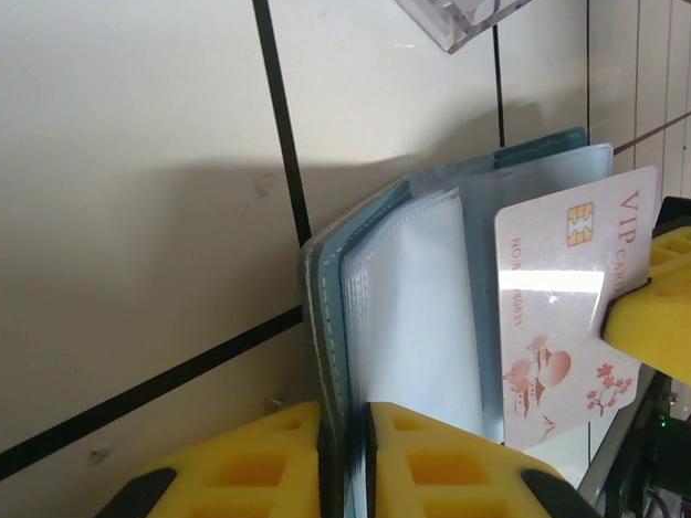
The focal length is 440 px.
Measured in 3D, the distance from the point at (582, 442) to the point at (304, 126) is 0.28 m.
distance from the point at (296, 62) to the point at (410, 152) is roughly 0.04 m
The range from the camera to the point at (296, 62) is 0.09 m.
Seen from the camera, the point at (304, 126) lies at a depth of 0.10 m.
